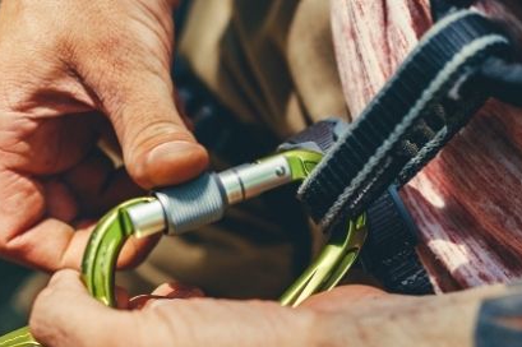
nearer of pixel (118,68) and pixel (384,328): pixel (384,328)
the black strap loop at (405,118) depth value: 15.5in
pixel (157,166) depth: 16.1in
